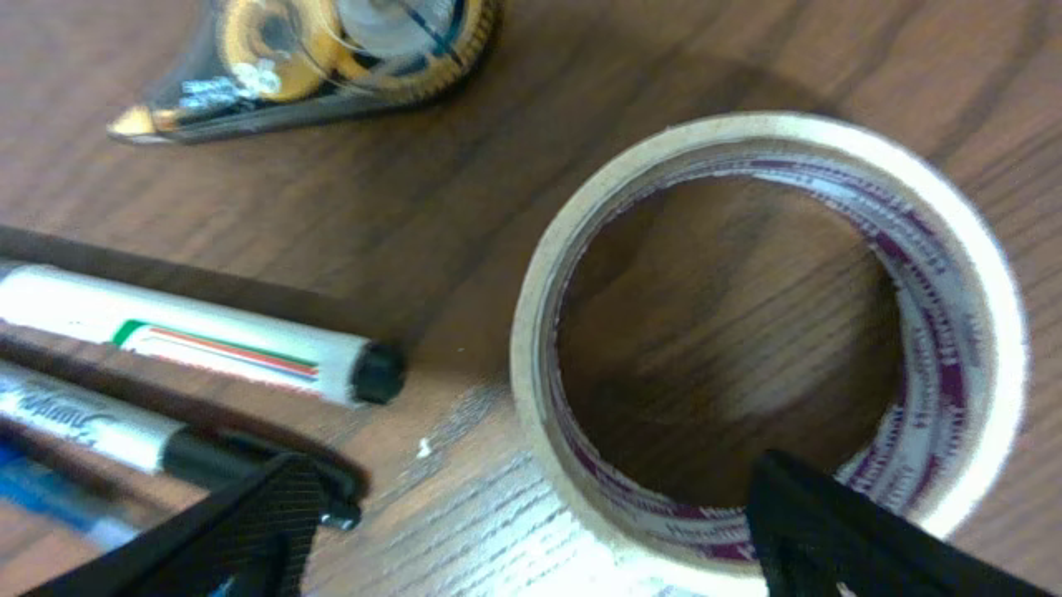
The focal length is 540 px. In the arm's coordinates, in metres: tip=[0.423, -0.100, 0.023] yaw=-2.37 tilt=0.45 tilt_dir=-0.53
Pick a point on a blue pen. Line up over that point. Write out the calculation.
Blue pen: at (35, 488)
Spot straight below the gripper: (529, 480)
Gap right in the image ≈ -0.133 m
Gap up in the image ≈ -0.016 m
Image right, in the arm's axes = (cos(yaw), sin(yaw)) = (cos(-2.37), sin(-2.37)) = (-0.717, -0.697)
Image up, in the arm's axes = (-sin(yaw), cos(yaw)) = (0.697, -0.717)
Move = gap right × image right + gap up × image up = -0.133 × (-0.717, -0.697) + (-0.016) × (0.697, -0.717) = (0.084, 0.104) m
New position = tip + move = (0.423, -0.100) + (0.084, 0.104) = (0.507, 0.004) m
Length of the move = √(0.084² + 0.104²) = 0.134 m
Lined up to begin with (within 0.02 m)? 0.134 ≥ 0.02, so no
